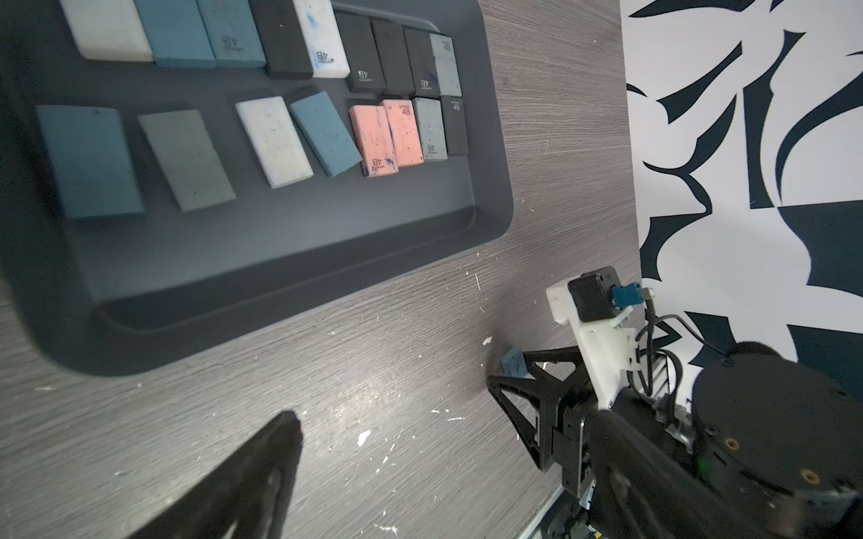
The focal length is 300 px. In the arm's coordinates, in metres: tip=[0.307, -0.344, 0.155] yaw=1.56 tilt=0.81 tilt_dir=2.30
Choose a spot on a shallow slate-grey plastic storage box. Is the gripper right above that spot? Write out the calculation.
Shallow slate-grey plastic storage box: at (290, 293)
Spot straight below the gripper: (314, 347)
Offset right in the image ≈ -0.016 m
Offset up in the image ≈ 0.035 m
Image right, in the arm's axes = (cos(yaw), sin(yaw)) = (cos(1.56), sin(1.56)) = (0.011, 1.000)
Image up, in the arm's axes = (-sin(yaw), cos(yaw)) = (-1.000, 0.011)
Move = offset right · image right + offset up · image up = -0.016 · (0.011, 1.000) + 0.035 · (-1.000, 0.011) = (-0.035, -0.016) m
Target = tip + move = (0.307, -0.344) + (-0.035, -0.016) = (0.272, -0.360) m
Length of the move = √((-0.035)² + (-0.016)²) = 0.038 m
Lined up (within 0.02 m)? 0.038 ≥ 0.02, so no
